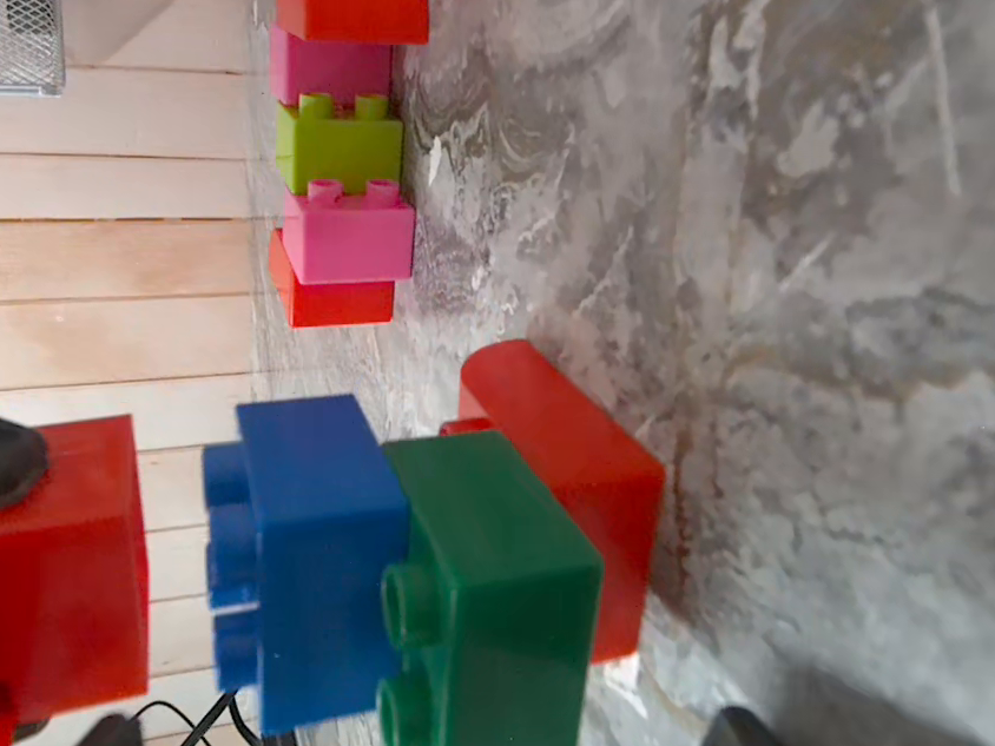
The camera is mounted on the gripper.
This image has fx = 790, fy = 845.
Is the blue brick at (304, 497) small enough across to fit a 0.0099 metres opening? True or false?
False.

